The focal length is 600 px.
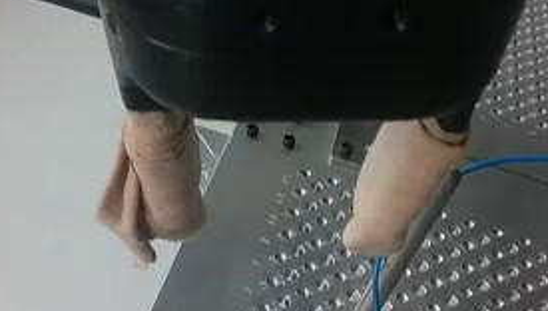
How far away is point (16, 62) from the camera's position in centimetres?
151.4

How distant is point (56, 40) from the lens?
62.61 inches

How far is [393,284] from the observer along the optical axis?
0.942 feet

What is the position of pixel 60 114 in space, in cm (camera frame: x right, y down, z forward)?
(-50.5, -9.7, 142.0)

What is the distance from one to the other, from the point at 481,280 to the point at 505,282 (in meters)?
0.017

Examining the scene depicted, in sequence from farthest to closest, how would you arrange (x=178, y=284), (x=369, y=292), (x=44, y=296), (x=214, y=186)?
(x=44, y=296)
(x=214, y=186)
(x=178, y=284)
(x=369, y=292)

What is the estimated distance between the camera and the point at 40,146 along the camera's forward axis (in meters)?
1.346

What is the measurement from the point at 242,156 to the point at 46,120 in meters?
1.086

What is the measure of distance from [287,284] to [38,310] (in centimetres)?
86.8

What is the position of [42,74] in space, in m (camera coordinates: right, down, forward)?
(-0.577, -0.201, 1.500)

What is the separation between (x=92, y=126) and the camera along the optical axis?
1.413 metres

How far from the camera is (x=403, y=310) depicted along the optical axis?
37.7cm

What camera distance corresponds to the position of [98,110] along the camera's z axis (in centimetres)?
145.2

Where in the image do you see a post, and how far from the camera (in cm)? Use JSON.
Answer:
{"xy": [397, 268], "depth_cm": 27.6}

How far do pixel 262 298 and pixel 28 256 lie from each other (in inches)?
36.67

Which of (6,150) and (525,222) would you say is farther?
(6,150)

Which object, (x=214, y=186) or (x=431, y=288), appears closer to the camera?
(x=431, y=288)

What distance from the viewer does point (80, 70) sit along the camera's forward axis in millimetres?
1529
